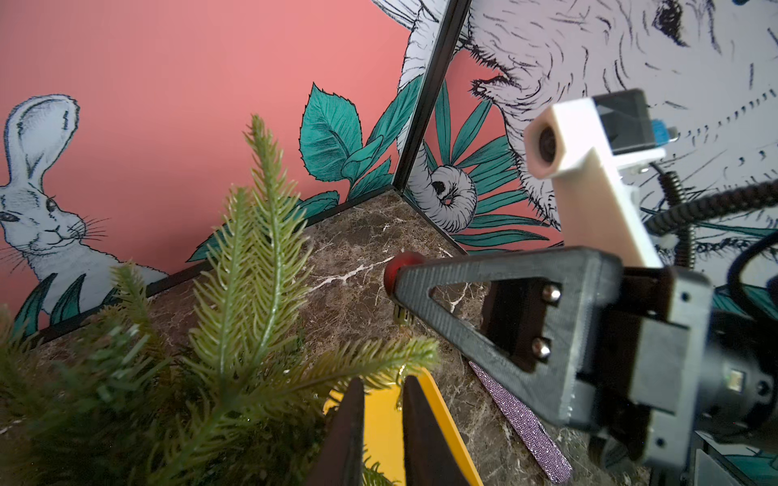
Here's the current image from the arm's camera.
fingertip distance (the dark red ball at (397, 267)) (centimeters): 4.9
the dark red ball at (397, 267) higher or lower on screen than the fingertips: higher
